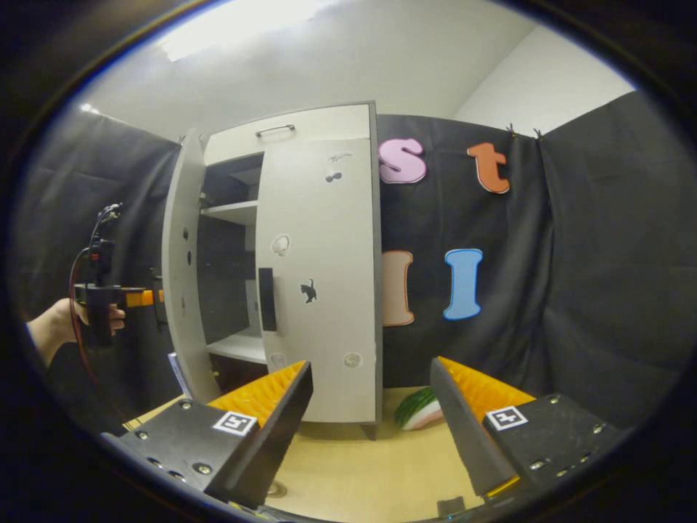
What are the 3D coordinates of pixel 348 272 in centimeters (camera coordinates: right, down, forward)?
(0.1, 2.4, 47.2)

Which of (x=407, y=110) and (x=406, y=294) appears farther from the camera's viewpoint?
(x=407, y=110)

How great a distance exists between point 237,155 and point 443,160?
29.68 inches

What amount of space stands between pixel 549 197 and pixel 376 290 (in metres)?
1.018

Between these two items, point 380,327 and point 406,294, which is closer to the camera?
point 380,327

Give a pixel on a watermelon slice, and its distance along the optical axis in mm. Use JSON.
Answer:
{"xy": [419, 410], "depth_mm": 571}

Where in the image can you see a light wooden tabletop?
(367, 465)

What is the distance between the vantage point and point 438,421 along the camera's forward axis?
59.0 cm

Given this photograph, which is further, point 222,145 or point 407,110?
point 407,110

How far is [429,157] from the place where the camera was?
0.810 meters

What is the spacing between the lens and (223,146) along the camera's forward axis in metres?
0.544

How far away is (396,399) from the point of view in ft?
2.566

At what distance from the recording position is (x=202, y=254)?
1.912ft

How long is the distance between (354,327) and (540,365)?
996mm

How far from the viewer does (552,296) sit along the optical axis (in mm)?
725

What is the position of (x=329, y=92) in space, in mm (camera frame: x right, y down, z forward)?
(-219, -1744, 1582)

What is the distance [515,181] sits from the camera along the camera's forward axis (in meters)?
0.784

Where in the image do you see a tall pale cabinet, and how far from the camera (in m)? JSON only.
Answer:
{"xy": [330, 290], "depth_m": 0.472}

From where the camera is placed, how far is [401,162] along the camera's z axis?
81.7 cm

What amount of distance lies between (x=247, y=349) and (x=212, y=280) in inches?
10.44
